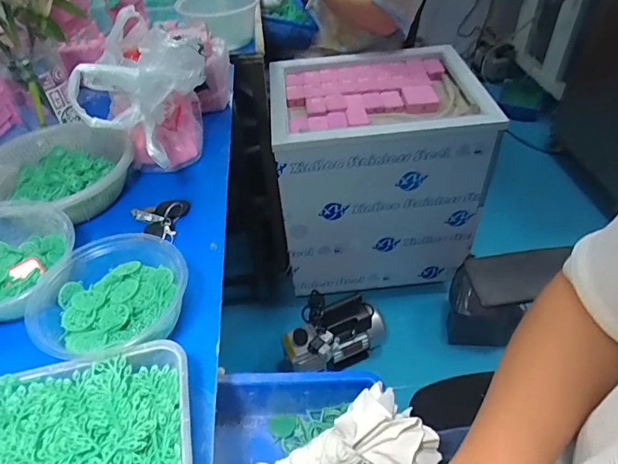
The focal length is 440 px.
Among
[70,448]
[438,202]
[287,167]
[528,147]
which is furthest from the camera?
[528,147]

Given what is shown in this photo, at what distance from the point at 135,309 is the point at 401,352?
95.7cm

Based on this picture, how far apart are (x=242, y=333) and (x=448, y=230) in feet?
2.177

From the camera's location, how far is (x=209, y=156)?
63.3cm

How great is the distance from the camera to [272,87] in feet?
3.645

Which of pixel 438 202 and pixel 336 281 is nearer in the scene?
pixel 438 202

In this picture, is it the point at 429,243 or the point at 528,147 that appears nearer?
the point at 429,243

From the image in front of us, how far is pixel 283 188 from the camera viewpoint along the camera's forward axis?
102.3 centimetres

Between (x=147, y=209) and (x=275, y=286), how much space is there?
839 millimetres

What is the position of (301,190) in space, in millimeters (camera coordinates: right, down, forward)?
(-18, -97, 1031)

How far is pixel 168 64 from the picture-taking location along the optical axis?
1.432ft

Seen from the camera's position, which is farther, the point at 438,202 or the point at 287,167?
the point at 438,202

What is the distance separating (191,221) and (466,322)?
868 mm

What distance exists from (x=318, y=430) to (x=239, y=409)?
9.3cm

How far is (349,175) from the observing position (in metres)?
1.002

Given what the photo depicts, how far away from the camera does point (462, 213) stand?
1.109 meters

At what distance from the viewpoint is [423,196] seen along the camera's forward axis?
106.8cm

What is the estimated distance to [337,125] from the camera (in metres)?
1.002

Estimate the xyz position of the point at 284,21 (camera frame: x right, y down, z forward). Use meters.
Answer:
(-0.074, -0.631, 1.319)

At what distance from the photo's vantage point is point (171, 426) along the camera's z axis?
317 mm

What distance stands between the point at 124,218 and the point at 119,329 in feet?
0.639

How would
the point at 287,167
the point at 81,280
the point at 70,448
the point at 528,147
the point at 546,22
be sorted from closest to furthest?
the point at 70,448, the point at 81,280, the point at 287,167, the point at 546,22, the point at 528,147

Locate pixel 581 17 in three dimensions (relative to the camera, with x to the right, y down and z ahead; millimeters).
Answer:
(906, -713, 1465)
